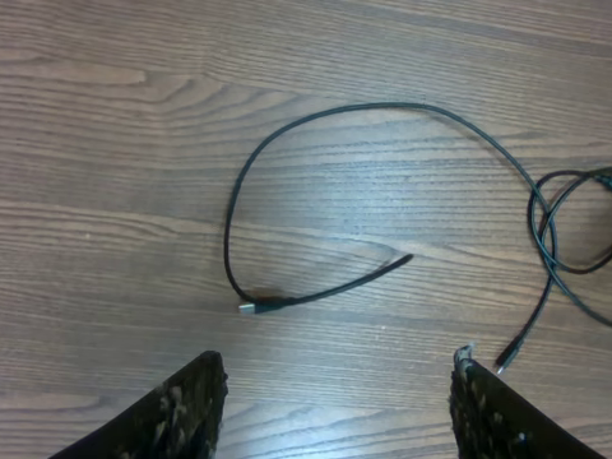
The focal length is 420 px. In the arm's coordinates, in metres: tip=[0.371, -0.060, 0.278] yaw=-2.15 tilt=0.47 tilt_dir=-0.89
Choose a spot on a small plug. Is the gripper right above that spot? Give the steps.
Small plug: at (253, 306)
Spot straight below the gripper: (294, 263)
Error right in the image ≈ -0.036 m
Error up in the image ≈ -0.039 m
Image right, in the arm's axes = (cos(yaw), sin(yaw)) = (cos(-2.15), sin(-2.15)) = (-0.547, -0.837)
Image up, in the arm's axes = (-sin(yaw), cos(yaw)) = (0.837, -0.547)
Move = error right × image right + error up × image up = -0.036 × (-0.547, -0.837) + (-0.039) × (0.837, -0.547) = (-0.013, 0.051) m
Goal = tip + move = (0.371, -0.060) + (-0.013, 0.051) = (0.358, -0.009) m
Length of the move = √((-0.013)² + 0.051²) = 0.053 m
Lined up (within 0.02 m)? 0.053 ≥ 0.02, so no
